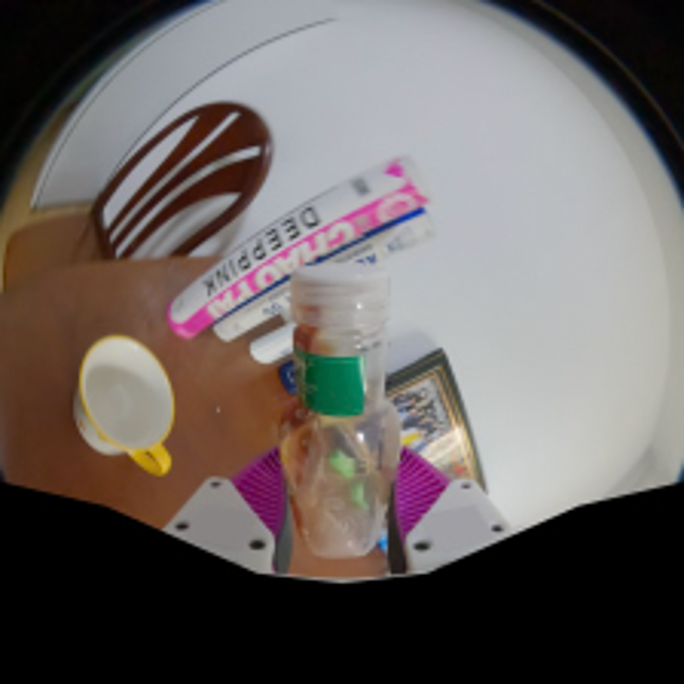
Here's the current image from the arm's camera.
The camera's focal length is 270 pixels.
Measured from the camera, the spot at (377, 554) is 0.55 meters away.
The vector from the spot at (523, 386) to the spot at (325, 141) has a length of 0.88 meters.
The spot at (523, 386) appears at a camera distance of 0.66 meters.
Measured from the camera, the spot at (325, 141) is 0.54 meters away.
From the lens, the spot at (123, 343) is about 0.17 meters away.
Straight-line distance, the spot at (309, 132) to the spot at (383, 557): 1.19 meters.
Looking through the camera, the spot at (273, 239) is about 0.28 meters away.
